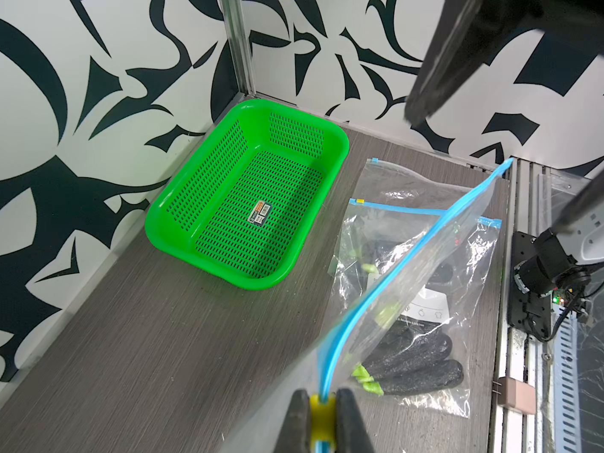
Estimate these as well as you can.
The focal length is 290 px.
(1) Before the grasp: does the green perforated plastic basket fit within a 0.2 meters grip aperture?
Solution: No.
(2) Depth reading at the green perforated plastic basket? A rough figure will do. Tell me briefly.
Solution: I'd say 0.58 meters.
